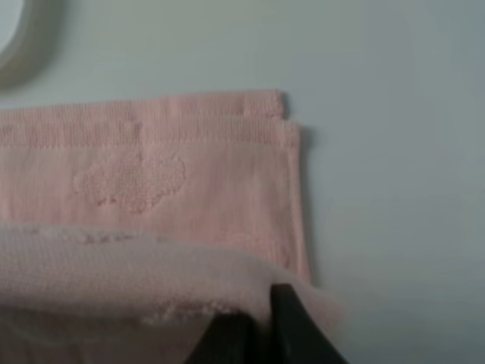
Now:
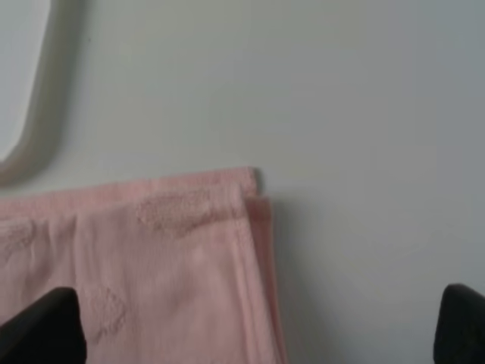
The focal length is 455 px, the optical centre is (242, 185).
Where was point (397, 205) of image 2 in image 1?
[414, 114]
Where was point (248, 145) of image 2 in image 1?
[251, 51]
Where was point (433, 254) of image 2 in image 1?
[453, 165]
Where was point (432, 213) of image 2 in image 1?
[452, 123]
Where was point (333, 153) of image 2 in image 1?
[344, 60]
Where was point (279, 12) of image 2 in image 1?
out of view
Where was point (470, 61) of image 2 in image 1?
out of view
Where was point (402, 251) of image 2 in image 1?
[419, 162]
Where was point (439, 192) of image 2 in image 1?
[460, 101]
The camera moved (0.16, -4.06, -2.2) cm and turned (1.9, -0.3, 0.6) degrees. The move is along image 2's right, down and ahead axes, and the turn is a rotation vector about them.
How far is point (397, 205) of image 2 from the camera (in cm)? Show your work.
Same point in image 1: (414, 114)
Lens distortion: small
Corrected for the turn = (414, 114) rotated by (-1.9, 0.3, -0.6) degrees = (415, 127)
Parallax in y = 127 - 205 = -78 px
Pixels from centre = 127 - 185 = -58 px
Depth = (focal length * move down - pixels from centre * move ahead) / parallax = (455 * (-4.06) - (-58) * (-2.2)) / (-78) = (-1847.3 - 127.6) / (-78) = -1974.9 / (-78) = 25.3 cm
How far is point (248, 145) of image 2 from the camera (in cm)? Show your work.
Same point in image 1: (251, 51)
Lens distortion: small
Corrected for the turn = (251, 51) rotated by (-1.9, 0.3, -0.6) degrees = (252, 67)
Parallax in y = 67 - 145 = -78 px
Pixels from centre = 67 - 185 = -118 px
Depth = (focal length * move down - pixels from centre * move ahead) / parallax = (455 * (-4.06) - (-118) * (-2.2)) / (-78) = (-1847.3 - 259.6) / (-78) = -2106.9 / (-78) = 27.0 cm
